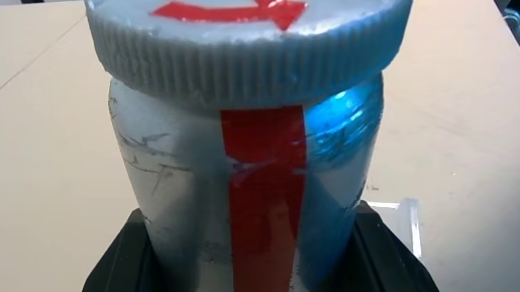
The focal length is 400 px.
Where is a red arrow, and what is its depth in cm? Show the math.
Location: (232, 11)
Endpoints: (169, 3), (301, 15)
Apparent span = sqrt((301 - 169)^2 + (15 - 3)^2) = 133 px
Real span: about 2.1 cm
Distance from the camera = focal length * real span / apparent span = 400 * 2.1 / 133 = 6.3 cm
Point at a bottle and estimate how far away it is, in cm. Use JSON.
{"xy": [188, 202], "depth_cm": 7.9}
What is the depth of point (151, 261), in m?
0.104
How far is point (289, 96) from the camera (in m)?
0.062
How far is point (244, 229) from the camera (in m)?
0.080
